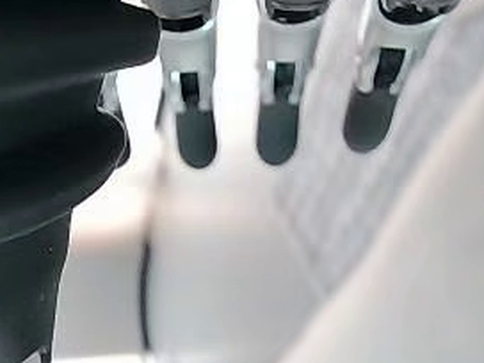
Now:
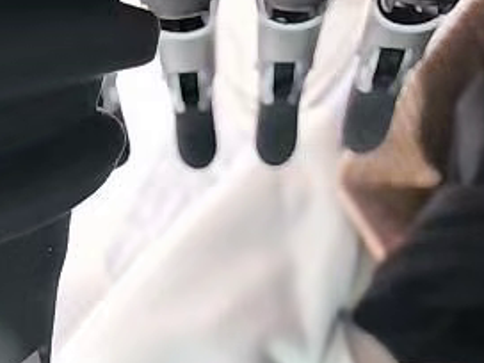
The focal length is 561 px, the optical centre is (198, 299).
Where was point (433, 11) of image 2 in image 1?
on the gripper
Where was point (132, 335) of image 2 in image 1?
[480, 218]
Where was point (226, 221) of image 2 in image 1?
out of view
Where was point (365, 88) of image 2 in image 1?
on the gripper
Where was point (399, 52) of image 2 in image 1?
on the gripper
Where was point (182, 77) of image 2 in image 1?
on the gripper
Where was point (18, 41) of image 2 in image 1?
on the gripper
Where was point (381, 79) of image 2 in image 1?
on the gripper
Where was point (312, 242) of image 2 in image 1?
out of view
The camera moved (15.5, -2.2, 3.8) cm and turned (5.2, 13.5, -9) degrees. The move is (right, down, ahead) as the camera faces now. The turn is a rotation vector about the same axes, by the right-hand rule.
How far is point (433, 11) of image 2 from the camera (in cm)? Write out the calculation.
Same point in image 1: it moves with the camera, so can't triangulate
Depth ≈ 13.0 cm
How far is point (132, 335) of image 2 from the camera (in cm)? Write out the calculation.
Same point in image 1: (480, 218)
Lens distortion: small
Without the rotation = (480, 218) rotated by (-5.2, -13.5, 9) degrees = (333, 305)
Shift in x = 333 - 132 = 201 px
Pixels from centre = 333 - 198 = 135 px
Depth = (focal length · move right - pixels from centre · move ahead) / shift = (561 · 15.5 - 135 · 3.8) / 201 = (8695.5 - 513) / 201 = 8182.5 / 201 = 40.7 cm
